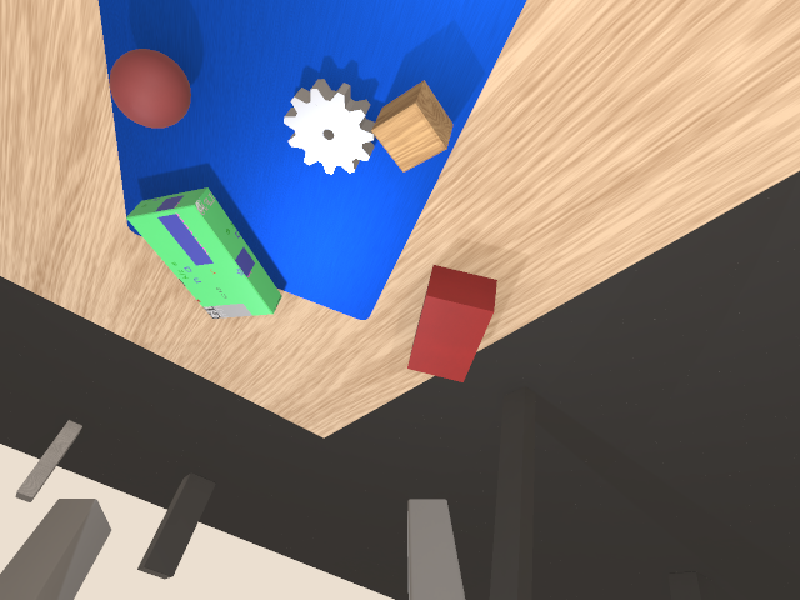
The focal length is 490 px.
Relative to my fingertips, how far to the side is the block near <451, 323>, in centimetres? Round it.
Close to 7 centimetres to the right.
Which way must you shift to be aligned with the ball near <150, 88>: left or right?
Easy: left.
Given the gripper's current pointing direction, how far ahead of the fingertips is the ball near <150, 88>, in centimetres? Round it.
Approximately 19 centimetres.
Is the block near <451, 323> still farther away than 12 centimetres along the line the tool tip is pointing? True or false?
true
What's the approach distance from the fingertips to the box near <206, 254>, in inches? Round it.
Estimated 10 inches.
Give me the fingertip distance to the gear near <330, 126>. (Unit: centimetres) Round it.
21 centimetres from the fingertips.
